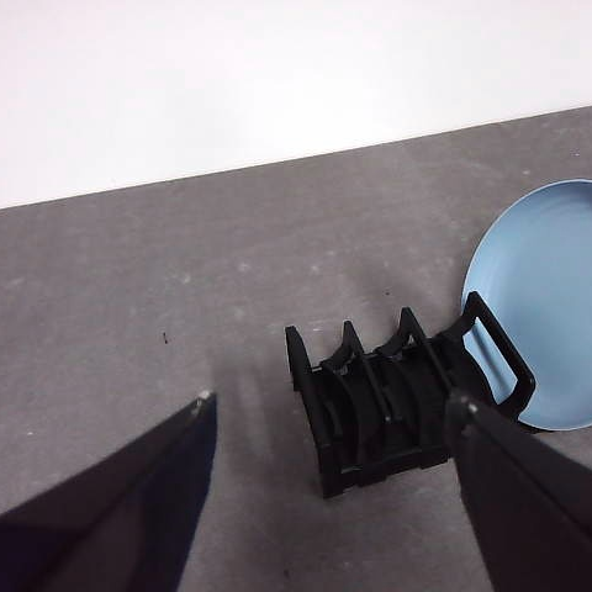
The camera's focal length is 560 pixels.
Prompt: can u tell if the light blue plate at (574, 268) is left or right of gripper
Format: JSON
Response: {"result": "right"}

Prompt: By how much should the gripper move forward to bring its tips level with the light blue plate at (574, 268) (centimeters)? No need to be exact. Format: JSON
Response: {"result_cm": 33}

